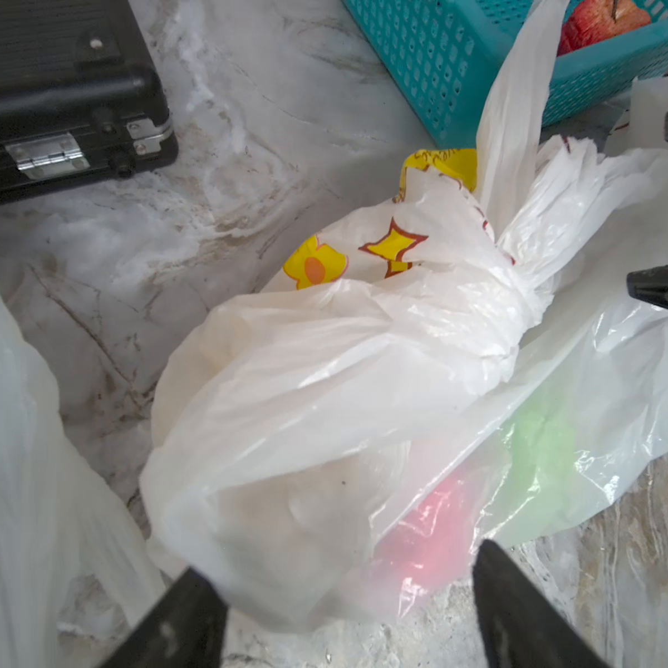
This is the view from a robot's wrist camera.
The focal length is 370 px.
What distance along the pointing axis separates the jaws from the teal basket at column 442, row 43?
approximately 22.2 centimeters
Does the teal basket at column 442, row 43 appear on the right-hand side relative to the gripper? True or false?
true
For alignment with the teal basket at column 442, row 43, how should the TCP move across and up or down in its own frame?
5.5 centimeters right, 14.1 centimeters up
